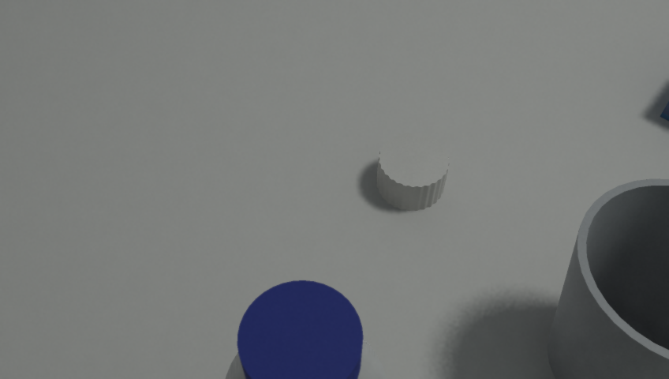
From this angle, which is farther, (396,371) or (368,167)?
(368,167)

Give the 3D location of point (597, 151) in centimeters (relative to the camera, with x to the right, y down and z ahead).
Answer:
(14.3, -2.1, 35.6)

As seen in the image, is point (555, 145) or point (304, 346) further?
point (555, 145)

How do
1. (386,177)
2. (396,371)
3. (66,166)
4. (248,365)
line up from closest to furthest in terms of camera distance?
1. (248,365)
2. (396,371)
3. (386,177)
4. (66,166)

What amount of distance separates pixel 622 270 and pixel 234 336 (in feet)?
0.555

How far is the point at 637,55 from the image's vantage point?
0.401 metres

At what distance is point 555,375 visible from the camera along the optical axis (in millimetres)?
279

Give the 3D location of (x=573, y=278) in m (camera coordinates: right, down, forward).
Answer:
(0.084, 0.031, 0.230)

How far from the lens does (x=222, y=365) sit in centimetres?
28.4

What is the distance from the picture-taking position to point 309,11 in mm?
425

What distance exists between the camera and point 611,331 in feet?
0.699

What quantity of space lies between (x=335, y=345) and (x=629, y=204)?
14.7 cm

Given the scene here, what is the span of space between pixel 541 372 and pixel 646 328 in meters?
0.052

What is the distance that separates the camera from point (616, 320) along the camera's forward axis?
8.21 inches

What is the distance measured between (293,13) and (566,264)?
0.231 meters

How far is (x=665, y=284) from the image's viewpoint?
27.2cm

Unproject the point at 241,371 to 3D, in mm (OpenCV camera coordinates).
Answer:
(-25, 48, 174)

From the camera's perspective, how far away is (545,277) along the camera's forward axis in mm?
310

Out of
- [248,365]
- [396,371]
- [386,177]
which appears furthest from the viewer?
[386,177]

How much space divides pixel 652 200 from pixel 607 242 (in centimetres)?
2.4

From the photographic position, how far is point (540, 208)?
334mm

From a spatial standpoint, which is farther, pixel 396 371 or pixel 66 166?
pixel 66 166

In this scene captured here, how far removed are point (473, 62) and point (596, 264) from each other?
0.552ft
